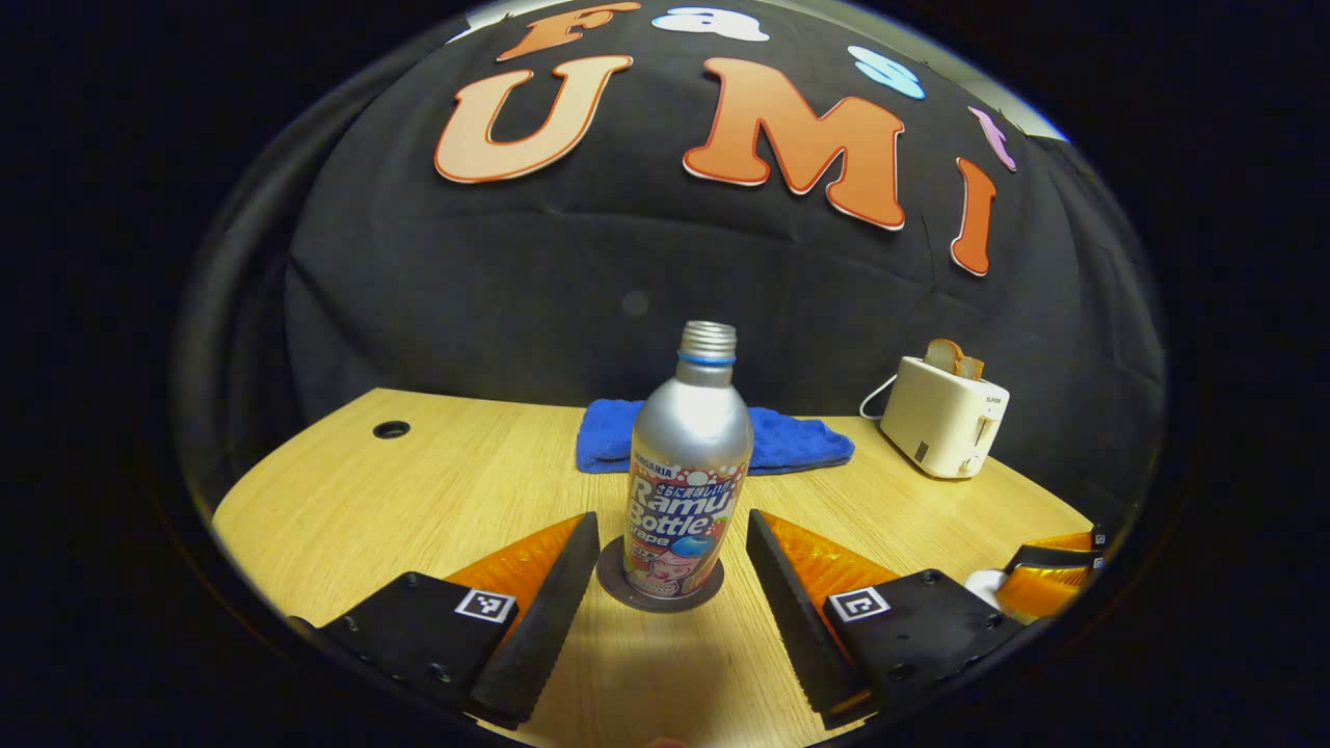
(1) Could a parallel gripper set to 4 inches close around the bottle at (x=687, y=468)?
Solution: Yes
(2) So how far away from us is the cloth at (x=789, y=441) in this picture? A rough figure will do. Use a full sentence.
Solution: From the lens, the cloth at (x=789, y=441) is about 16 inches away.
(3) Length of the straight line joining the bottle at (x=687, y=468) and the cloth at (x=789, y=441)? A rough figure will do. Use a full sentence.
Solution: The vector from the bottle at (x=687, y=468) to the cloth at (x=789, y=441) has a length of 12 inches.
